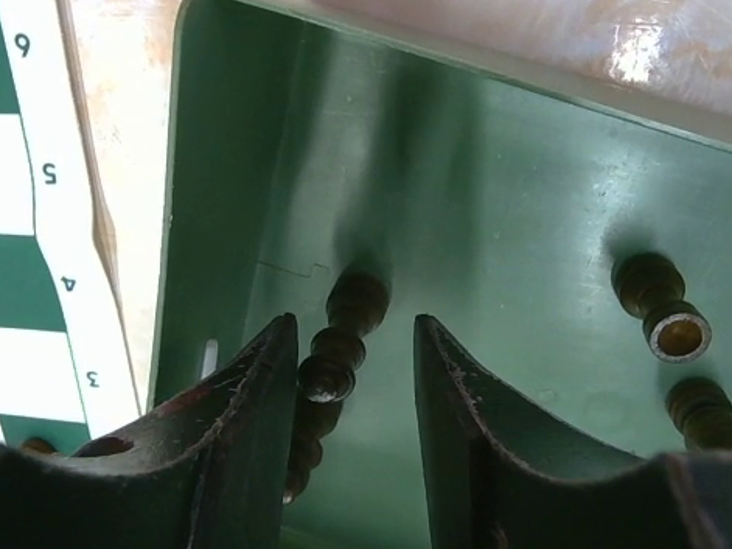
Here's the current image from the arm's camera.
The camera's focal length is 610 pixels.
The side of the gripper that the board seen at [0, 346] is on is the left.
The board seen at [0, 346] lies ahead of the gripper tips, along the gripper axis, by 0.03 metres.
Moving straight along its axis, the tool tip reaches the level of the green tray seen at [338, 139] after 0.05 metres.
